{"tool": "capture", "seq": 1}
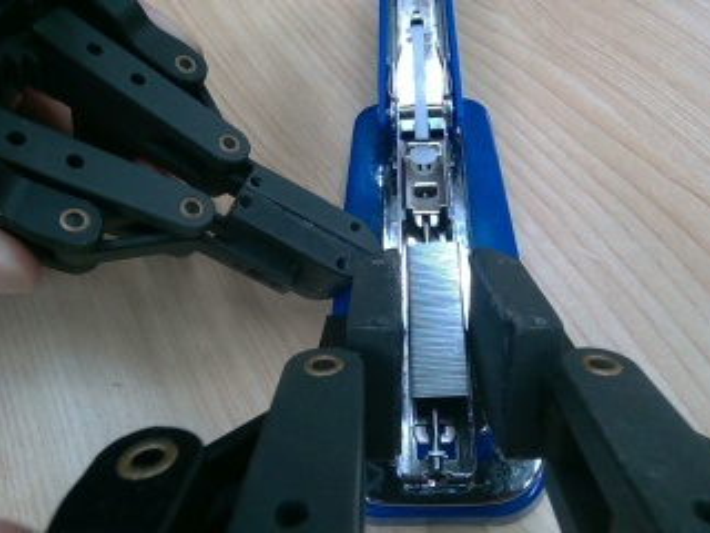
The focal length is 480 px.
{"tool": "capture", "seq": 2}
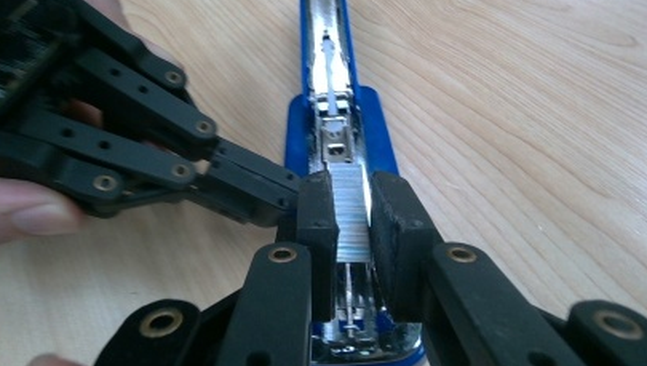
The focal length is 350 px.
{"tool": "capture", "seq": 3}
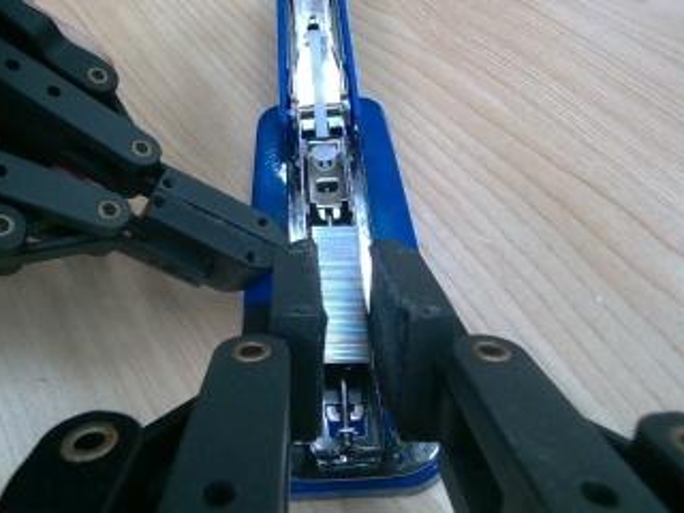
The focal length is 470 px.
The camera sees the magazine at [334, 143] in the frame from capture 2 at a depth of 0.135 m.
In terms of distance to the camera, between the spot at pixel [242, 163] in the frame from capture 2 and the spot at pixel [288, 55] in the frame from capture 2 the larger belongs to the spot at pixel [288, 55] in the frame from capture 2.
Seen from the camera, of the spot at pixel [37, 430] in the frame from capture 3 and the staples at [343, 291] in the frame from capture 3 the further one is the spot at pixel [37, 430] in the frame from capture 3.
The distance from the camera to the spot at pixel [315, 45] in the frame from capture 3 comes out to 0.159 m.
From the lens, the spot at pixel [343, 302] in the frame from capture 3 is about 0.097 m away.
